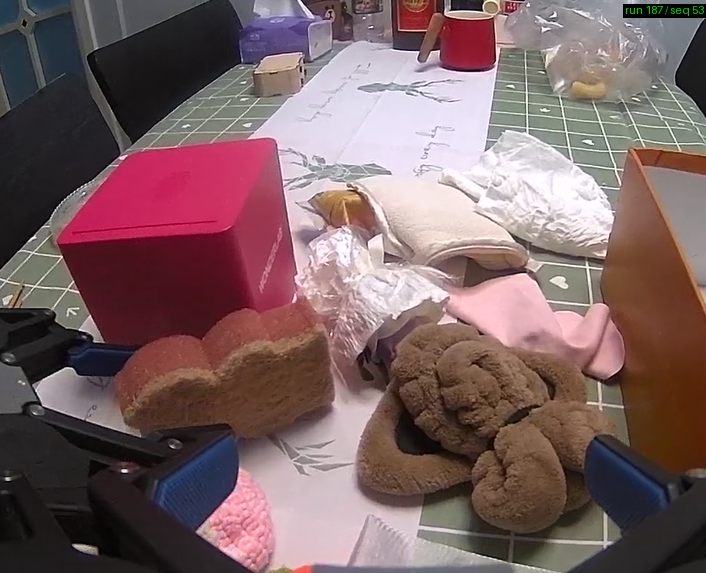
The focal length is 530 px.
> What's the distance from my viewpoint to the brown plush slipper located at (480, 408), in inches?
From where the picture was taken, the brown plush slipper located at (480, 408) is about 9.9 inches away.
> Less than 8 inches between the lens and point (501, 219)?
No.
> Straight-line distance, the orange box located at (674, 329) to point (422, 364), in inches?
Taking depth into account, the orange box located at (674, 329) and point (422, 364) are 5.1 inches apart.
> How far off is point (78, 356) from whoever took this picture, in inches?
Looking through the camera, point (78, 356) is about 10.0 inches away.
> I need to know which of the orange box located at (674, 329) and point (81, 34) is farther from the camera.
Comparing point (81, 34) and the orange box located at (674, 329), the more distant object is point (81, 34).
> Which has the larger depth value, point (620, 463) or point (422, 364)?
Looking at point (620, 463) and point (422, 364), the one further back is point (422, 364).
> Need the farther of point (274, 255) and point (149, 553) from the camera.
Depth comparison of point (274, 255) and point (149, 553): the farther is point (274, 255).
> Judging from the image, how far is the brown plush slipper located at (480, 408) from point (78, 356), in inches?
In the real scene, the brown plush slipper located at (480, 408) and point (78, 356) are separated by 8.1 inches, point to point.
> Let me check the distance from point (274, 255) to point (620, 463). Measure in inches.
The distance of point (274, 255) from point (620, 463) is about 10.8 inches.
